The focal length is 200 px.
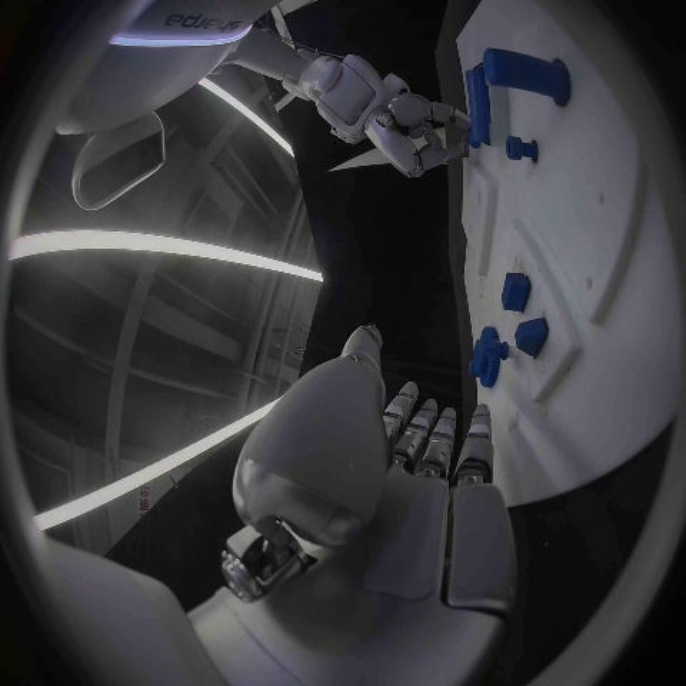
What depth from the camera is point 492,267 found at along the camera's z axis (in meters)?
0.171

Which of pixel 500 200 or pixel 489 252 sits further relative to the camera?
pixel 489 252

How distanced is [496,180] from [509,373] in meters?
0.147

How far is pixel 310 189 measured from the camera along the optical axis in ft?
4.075

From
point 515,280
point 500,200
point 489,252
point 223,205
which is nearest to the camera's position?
point 515,280

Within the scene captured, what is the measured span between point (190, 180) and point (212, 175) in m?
0.297

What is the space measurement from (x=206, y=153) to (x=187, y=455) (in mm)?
2569

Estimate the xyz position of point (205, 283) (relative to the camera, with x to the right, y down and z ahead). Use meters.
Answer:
(-1.662, -0.570, 1.922)

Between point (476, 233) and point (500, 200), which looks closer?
point (500, 200)

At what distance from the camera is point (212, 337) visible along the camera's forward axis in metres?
2.072

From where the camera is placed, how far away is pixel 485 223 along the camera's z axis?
159mm

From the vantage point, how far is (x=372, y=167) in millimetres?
960

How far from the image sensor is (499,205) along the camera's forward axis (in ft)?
0.437

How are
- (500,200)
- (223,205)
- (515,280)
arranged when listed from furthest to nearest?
(223,205)
(500,200)
(515,280)

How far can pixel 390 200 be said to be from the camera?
1.068m

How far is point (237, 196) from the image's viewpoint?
2124mm

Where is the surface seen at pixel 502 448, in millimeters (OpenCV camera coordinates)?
(134, 71, 126)

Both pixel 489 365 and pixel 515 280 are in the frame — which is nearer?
pixel 515 280

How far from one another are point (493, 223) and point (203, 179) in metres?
2.766

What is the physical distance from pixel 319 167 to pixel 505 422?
141.1cm

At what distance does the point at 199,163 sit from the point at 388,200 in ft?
7.320

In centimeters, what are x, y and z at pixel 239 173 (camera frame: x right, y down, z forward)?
(-143.6, -184.2, 202.8)

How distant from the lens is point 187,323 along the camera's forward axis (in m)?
1.753
